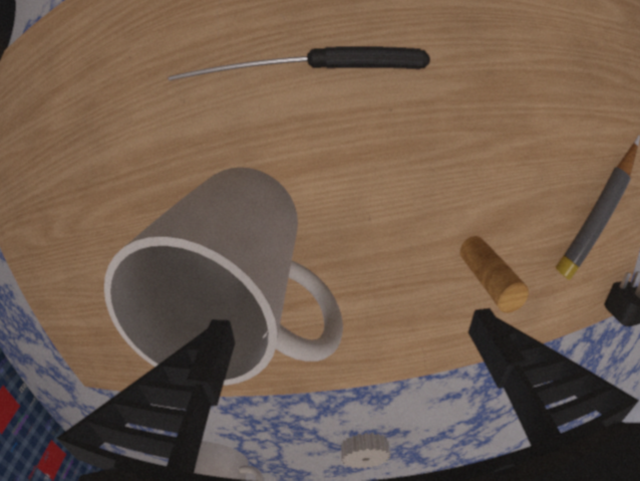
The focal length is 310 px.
The mug at 203,290 and the screwdriver at 339,59: which one is nearer to the camera?
the screwdriver
camera to the spot at 351,248 longer than camera to the cylinder at 495,274? (yes/no)
yes
depth of the spot at 420,38
I need it in centimetres.
approx. 14.5 centimetres
Could you tell me how far apart the screwdriver at 339,59 and the cylinder at 495,274 really are? I need it in centimetres.
approx. 14.3 centimetres
For this image, is the spot at 573,33 less than 30 centimetres away from the camera? (yes/no)
yes
Is it the gear at 365,450 or the marker at 598,215 that's farther from the camera?
the gear
